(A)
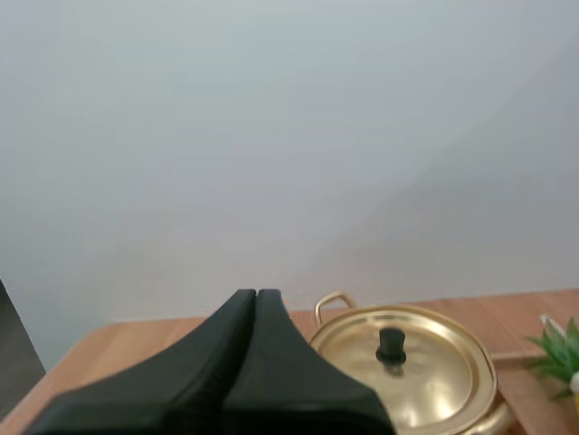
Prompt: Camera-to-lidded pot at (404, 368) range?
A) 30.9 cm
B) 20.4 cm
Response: A)

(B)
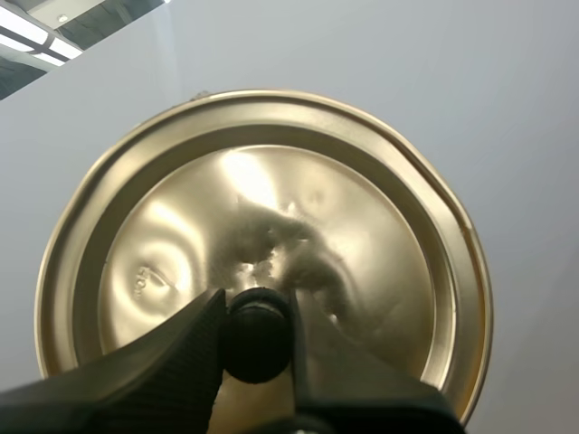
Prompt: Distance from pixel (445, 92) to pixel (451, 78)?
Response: 2.0 cm

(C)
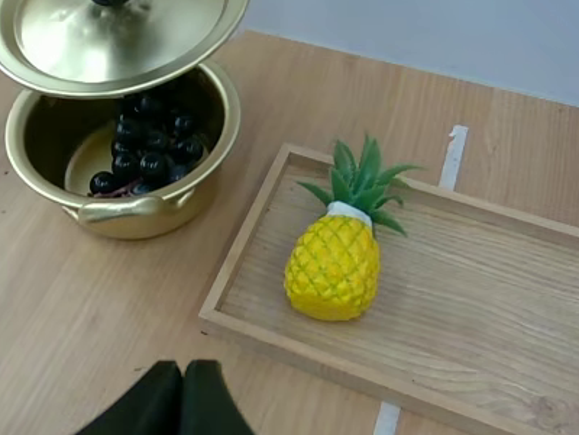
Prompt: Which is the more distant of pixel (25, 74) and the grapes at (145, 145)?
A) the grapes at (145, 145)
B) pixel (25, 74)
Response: A)

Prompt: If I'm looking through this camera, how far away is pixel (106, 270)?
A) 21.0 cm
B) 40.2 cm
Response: B)

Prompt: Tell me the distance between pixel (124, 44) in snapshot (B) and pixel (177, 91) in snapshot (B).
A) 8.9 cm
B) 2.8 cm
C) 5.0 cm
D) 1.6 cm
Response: A)

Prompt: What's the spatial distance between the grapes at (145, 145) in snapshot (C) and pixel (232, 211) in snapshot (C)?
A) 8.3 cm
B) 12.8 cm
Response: A)

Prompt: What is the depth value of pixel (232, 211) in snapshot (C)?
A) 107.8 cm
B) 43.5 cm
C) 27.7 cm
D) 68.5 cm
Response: B)

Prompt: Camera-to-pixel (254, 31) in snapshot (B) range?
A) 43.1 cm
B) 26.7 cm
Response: A)

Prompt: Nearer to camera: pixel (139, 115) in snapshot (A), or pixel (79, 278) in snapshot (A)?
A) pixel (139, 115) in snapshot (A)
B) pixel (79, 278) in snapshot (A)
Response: A)

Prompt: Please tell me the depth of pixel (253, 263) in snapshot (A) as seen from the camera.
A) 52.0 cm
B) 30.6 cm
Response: A)

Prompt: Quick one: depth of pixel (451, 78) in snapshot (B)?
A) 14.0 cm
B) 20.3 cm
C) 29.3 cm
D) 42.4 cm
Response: D)

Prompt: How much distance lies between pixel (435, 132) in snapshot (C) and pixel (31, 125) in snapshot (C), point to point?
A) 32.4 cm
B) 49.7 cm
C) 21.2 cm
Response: A)

